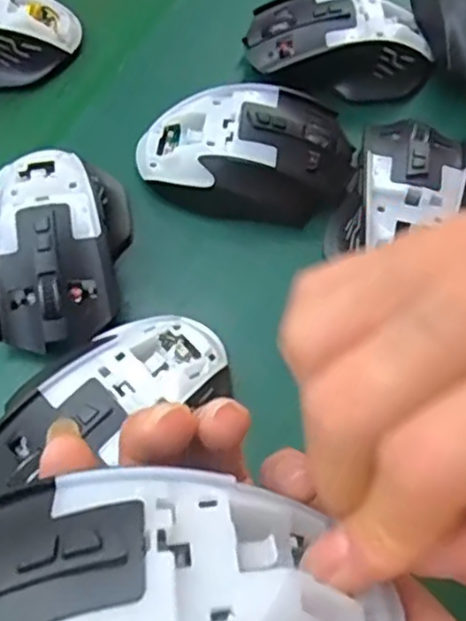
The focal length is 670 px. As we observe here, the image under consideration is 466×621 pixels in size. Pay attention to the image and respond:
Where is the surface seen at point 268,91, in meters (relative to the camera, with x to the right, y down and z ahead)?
(0.019, -0.119, 0.357)

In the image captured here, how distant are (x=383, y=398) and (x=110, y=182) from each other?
0.26 m

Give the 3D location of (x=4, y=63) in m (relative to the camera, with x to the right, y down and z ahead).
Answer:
(-0.140, -0.152, 0.408)

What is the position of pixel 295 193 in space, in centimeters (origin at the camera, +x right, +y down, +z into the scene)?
(3.3, -6.1, 34.6)

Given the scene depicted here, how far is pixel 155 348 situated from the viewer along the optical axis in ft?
1.00

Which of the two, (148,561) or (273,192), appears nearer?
(148,561)

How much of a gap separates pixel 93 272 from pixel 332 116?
16.4cm

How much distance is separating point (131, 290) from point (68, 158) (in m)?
0.07

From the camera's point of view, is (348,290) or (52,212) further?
(52,212)

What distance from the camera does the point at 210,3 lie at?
455 millimetres

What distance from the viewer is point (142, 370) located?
0.965ft

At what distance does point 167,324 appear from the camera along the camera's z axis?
324 millimetres

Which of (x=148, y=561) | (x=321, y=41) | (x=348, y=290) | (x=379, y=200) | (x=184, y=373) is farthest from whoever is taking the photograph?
(x=321, y=41)

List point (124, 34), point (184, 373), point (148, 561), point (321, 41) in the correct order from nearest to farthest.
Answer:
point (148, 561) < point (184, 373) < point (321, 41) < point (124, 34)

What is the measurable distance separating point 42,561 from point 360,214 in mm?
240

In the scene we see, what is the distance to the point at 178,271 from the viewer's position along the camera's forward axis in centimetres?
35.2

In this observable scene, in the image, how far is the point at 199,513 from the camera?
153 millimetres

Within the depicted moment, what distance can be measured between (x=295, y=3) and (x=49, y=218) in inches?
8.11

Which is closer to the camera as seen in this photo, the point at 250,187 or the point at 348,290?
the point at 348,290

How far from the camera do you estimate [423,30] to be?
40.5 centimetres

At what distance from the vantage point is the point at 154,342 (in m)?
0.31

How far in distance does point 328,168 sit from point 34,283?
16.1 centimetres

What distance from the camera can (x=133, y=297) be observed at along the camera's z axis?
0.35 meters
